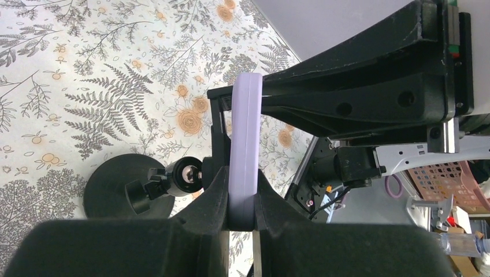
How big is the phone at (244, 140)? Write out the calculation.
Actual size ≈ 6.8 cm
Opposite edges: (241, 231), (247, 72)
Apparent size = sqrt((247 - 241)^2 + (231 - 72)^2) = 159 px
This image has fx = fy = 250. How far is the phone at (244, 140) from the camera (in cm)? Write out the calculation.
Distance from the camera = focal length * actual size / apparent size = 250 * 6.8 / 159 = 10.7 cm
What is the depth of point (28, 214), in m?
0.27
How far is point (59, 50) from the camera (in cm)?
33.0
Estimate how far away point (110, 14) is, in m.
0.39
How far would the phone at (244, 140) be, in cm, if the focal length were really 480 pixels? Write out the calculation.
Distance from the camera = focal length * actual size / apparent size = 480 * 6.8 / 159 = 20.5 cm
